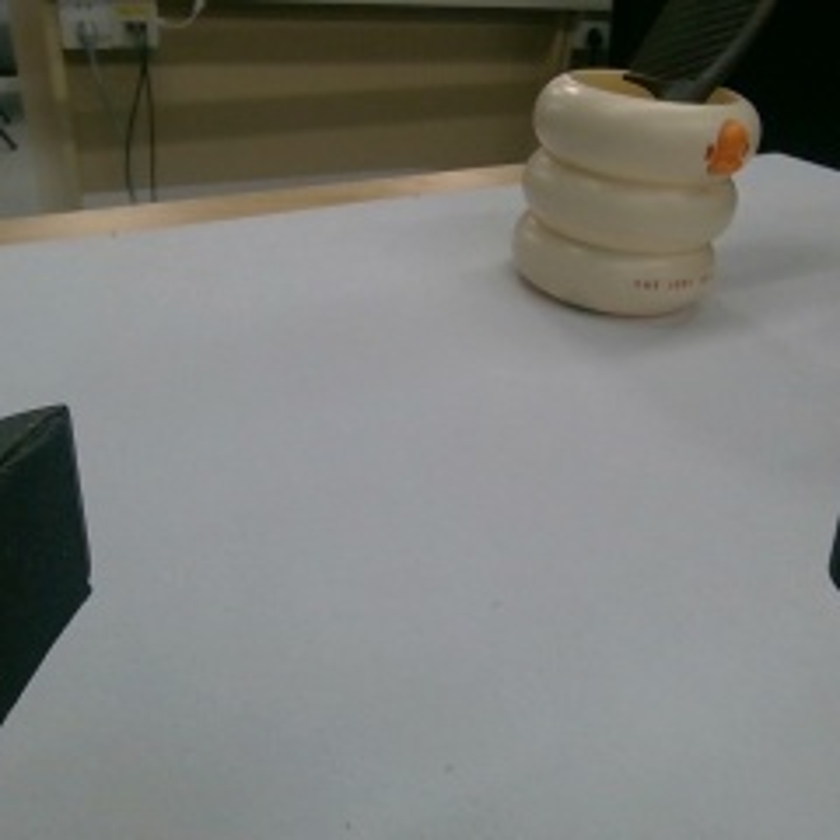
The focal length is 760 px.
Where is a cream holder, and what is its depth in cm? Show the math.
Pixel: (628, 180)
Endpoints: (612, 312), (651, 99)
Size in the image = sqrt((651 - 612)^2 + (312 - 99)^2) = 217 px
True size ≈ 9.5 cm
Distance = focal length * true size / size in the image = 760 * 9.5 / 217 = 33.3 cm
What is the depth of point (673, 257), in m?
0.355
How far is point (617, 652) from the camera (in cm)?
20.1
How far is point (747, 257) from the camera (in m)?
0.458
